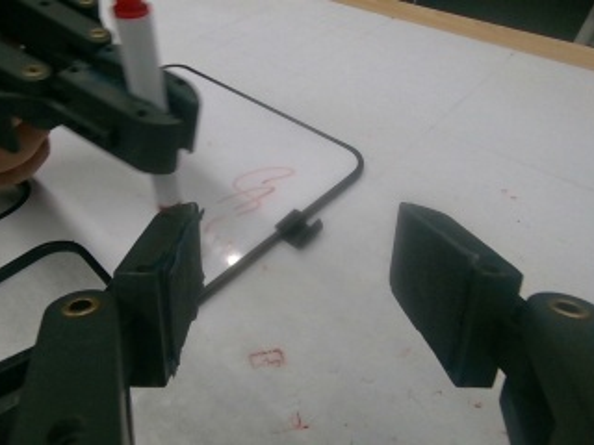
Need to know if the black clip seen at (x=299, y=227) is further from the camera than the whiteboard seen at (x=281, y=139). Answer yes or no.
No
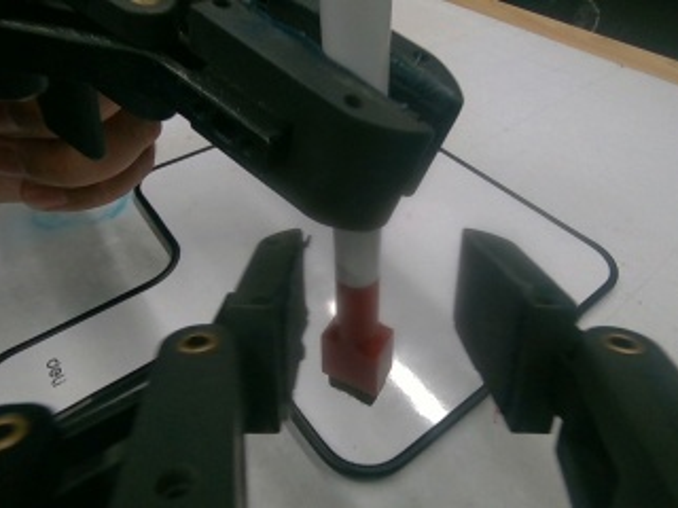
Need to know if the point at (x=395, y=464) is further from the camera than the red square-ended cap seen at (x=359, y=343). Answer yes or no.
Yes
